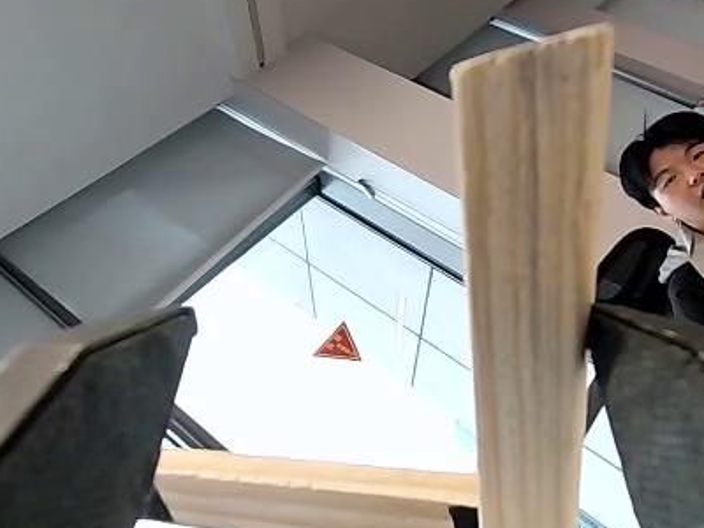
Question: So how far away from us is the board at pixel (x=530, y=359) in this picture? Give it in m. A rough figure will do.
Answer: 0.09

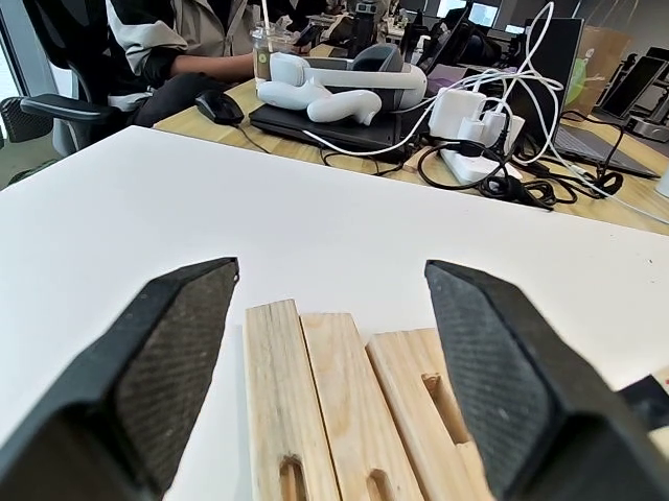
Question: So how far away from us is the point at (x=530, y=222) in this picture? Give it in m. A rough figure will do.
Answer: 0.40

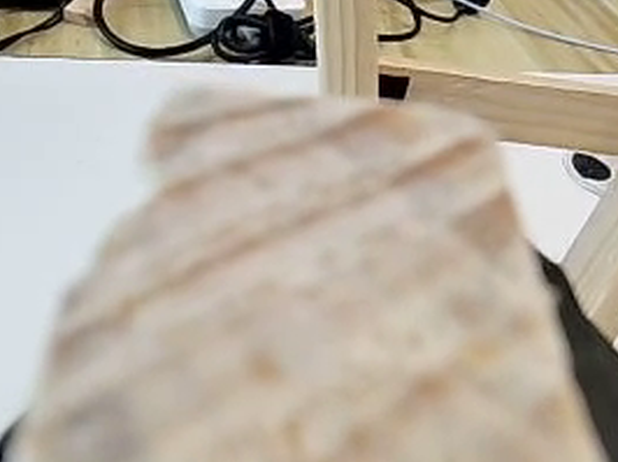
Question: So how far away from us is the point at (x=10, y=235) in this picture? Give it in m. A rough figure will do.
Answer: 0.34

